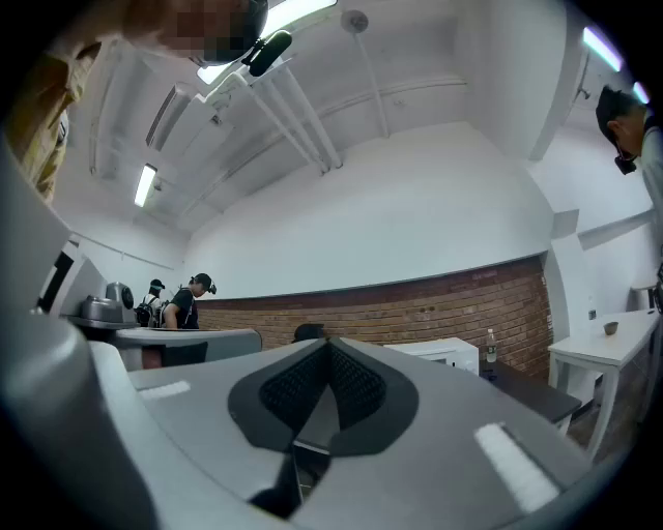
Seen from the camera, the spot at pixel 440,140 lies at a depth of 45.3 inches.
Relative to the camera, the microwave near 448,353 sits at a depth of 21.1 inches.
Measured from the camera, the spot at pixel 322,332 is 51.7 inches away.
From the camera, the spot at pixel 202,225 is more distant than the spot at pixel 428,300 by 73.3 inches.
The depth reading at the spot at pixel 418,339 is 39.0 inches.
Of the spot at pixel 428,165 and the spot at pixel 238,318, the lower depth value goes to the spot at pixel 428,165.
